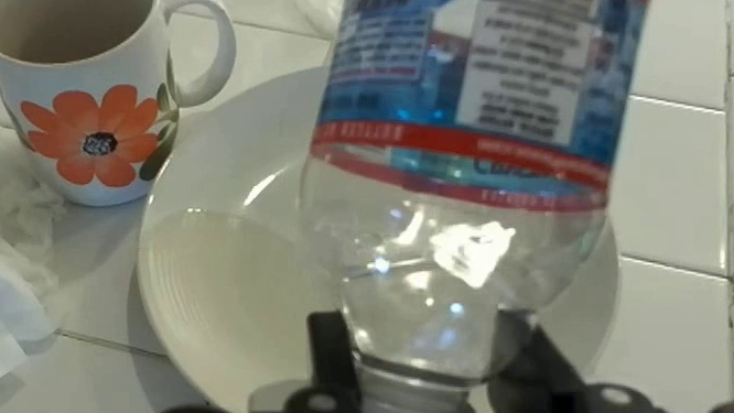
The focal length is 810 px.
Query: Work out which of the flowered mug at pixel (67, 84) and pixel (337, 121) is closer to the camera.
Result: Pixel (337, 121).
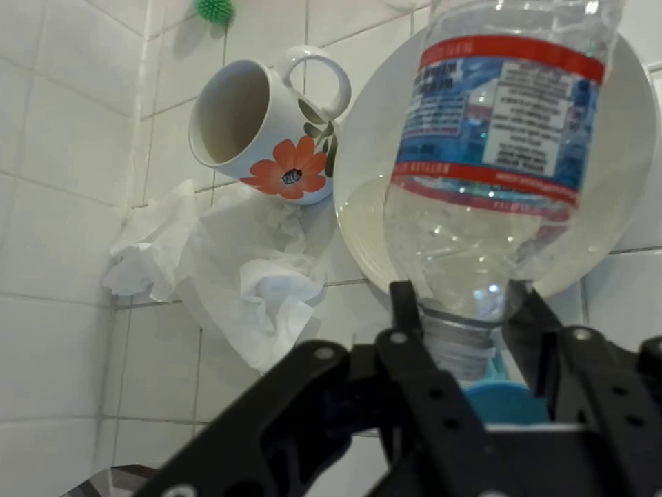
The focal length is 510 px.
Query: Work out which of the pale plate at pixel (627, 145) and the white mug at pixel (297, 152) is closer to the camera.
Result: The pale plate.
